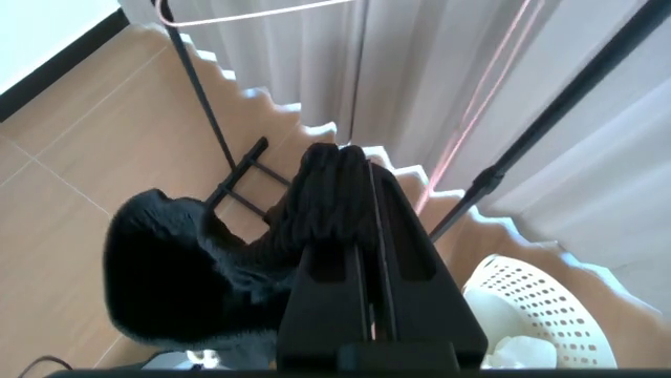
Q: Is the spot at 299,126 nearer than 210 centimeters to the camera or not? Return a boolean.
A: True
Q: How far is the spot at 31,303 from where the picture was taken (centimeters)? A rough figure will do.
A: Around 118 centimeters
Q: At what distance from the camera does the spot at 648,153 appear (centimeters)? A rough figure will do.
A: Around 78 centimeters
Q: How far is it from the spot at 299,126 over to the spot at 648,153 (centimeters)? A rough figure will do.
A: Around 118 centimeters
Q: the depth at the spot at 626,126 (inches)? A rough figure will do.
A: Around 30 inches
